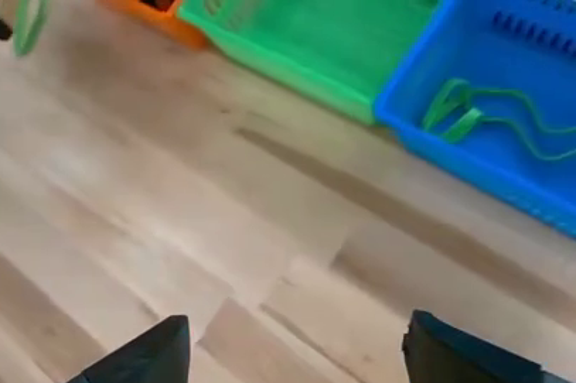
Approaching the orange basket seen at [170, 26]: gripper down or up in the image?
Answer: up
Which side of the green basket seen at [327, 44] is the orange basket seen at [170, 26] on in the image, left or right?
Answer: left
